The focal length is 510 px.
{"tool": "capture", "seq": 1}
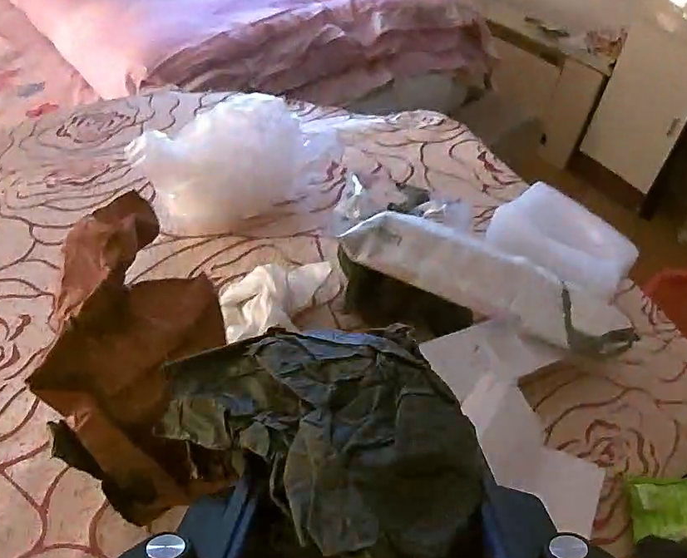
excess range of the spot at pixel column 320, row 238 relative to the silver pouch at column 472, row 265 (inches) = 3.0
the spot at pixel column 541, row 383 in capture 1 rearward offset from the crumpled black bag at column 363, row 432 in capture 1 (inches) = 5.8
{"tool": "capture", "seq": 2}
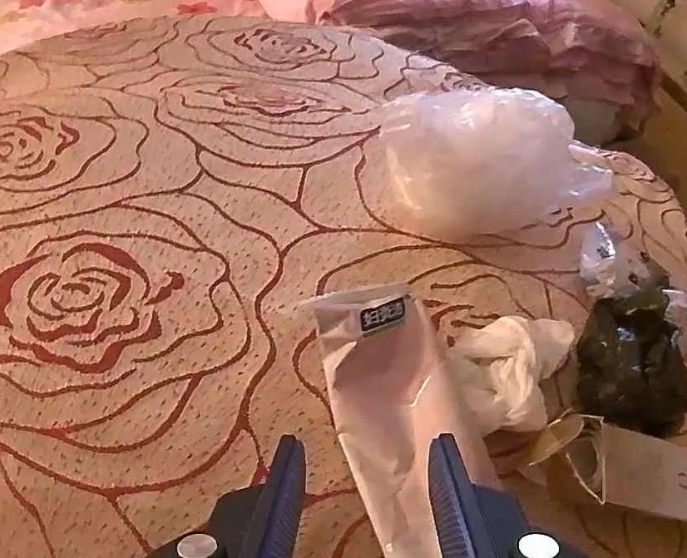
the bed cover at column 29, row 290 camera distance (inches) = 6.4
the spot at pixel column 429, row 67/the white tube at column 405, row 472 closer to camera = white tube at column 405, row 472
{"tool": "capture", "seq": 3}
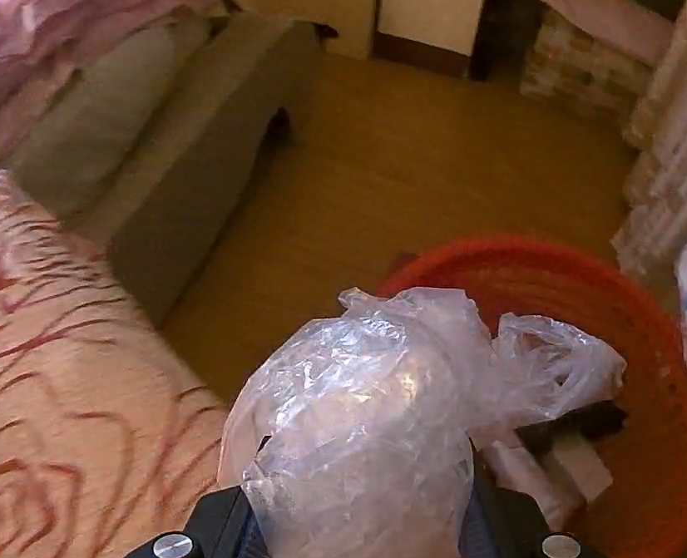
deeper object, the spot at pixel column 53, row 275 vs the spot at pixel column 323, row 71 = spot at pixel column 323, row 71
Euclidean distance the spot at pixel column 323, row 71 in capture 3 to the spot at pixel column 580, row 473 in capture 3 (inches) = 52.5
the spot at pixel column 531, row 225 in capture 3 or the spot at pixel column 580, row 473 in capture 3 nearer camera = spot at pixel column 580, row 473 in capture 3
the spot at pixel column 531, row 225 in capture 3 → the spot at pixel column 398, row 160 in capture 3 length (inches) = 13.2
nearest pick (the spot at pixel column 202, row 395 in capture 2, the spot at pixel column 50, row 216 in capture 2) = spot at pixel column 202, row 395 in capture 2
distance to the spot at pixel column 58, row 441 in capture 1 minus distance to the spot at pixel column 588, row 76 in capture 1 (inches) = -49.5
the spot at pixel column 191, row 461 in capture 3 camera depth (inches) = 6.3
